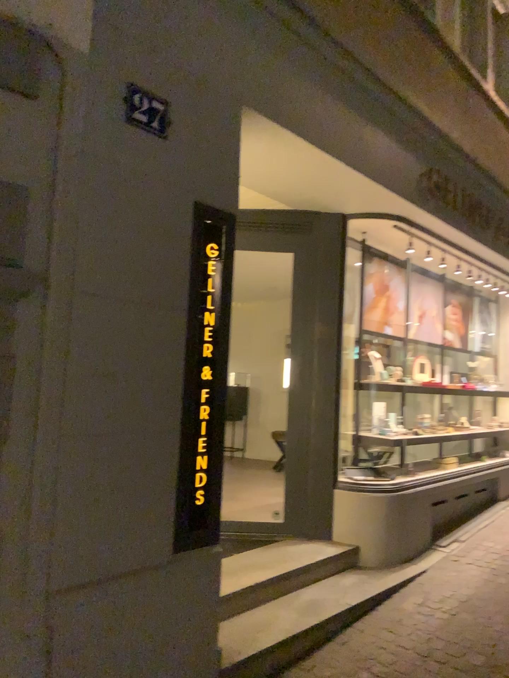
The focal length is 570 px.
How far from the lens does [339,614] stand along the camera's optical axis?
3068 mm

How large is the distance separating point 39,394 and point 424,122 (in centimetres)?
352

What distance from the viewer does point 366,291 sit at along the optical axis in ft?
15.5

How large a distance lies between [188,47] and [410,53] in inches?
92.4

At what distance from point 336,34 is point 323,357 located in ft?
6.86

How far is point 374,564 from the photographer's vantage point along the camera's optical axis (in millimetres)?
3842

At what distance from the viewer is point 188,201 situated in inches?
93.1

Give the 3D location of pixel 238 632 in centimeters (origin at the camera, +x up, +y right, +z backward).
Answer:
(-144, -7, -270)

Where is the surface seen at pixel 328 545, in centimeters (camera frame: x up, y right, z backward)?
(-147, 52, -387)

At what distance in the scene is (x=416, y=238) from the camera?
4.54 metres

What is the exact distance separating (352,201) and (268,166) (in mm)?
843

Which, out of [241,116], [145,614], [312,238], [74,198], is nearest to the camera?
[74,198]

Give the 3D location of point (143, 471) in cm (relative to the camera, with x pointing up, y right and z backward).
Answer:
(-54, -42, -216)

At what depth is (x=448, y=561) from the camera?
3975 mm

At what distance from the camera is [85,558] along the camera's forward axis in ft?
6.42

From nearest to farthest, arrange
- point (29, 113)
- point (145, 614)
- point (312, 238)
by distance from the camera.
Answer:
point (29, 113), point (145, 614), point (312, 238)

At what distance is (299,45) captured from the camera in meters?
2.99

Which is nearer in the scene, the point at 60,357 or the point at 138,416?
the point at 60,357

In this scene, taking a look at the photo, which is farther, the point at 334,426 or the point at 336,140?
the point at 334,426

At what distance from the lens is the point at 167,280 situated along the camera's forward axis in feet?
7.45

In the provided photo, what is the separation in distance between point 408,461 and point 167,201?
3374mm

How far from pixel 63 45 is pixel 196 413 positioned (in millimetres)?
1443

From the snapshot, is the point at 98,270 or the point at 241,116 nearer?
the point at 98,270
